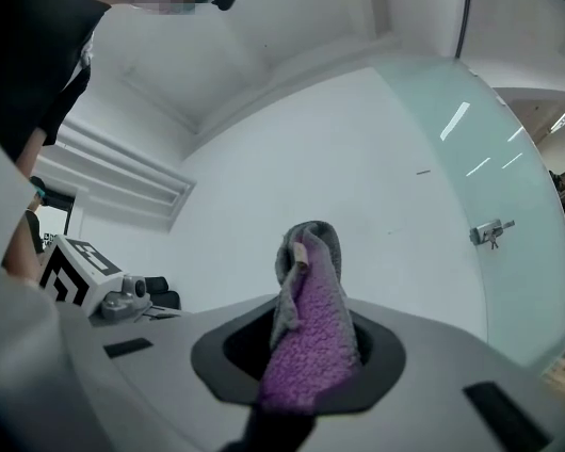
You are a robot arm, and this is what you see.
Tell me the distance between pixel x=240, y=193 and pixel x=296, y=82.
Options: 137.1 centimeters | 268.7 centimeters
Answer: 137.1 centimeters
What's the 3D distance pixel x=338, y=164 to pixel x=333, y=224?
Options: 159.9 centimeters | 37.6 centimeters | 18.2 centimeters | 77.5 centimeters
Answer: 37.6 centimeters
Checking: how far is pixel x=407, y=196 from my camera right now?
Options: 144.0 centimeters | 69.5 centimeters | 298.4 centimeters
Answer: 69.5 centimeters
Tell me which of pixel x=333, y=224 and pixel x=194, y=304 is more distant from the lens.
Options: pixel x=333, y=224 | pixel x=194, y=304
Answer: pixel x=194, y=304
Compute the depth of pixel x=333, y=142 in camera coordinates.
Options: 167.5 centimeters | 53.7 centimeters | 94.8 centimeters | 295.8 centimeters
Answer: 94.8 centimeters
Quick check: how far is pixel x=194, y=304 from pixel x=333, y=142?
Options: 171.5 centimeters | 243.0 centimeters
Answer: 171.5 centimeters
